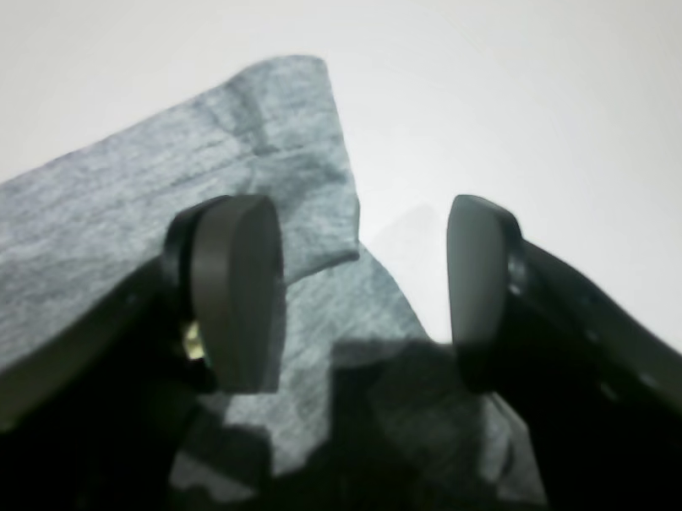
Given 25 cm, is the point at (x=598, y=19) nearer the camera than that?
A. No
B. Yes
B.
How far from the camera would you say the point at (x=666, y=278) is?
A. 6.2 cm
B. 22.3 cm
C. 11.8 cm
C.
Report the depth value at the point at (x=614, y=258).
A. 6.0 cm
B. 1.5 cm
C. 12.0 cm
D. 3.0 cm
C.
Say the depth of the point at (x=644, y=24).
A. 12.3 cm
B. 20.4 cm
A.
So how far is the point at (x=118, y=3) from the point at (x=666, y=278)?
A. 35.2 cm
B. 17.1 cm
B.
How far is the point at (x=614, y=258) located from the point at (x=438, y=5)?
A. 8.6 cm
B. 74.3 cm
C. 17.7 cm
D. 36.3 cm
A.
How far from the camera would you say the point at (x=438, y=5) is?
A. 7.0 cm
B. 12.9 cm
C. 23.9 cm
B.
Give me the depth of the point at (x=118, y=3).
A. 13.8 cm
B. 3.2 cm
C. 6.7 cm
A.
